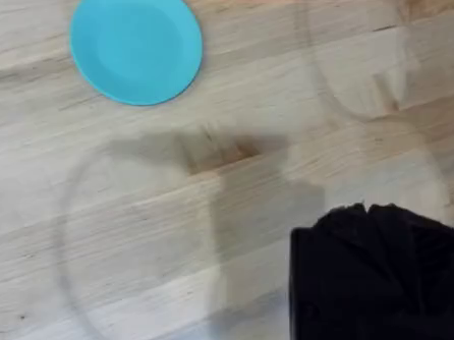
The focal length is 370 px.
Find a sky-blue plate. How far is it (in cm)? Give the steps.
Position in the image: (134, 35)
Edges: (72, 51), (202, 51)
Apparent size = 202 - 72 = 130 px
Physical size ~ 11.3 cm
Distance from the camera = focal length * physical size / apparent size = 370 * 11.3 / 130 = 32.2 cm
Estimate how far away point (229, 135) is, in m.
0.37
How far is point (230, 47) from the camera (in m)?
0.37
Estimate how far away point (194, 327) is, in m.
0.36
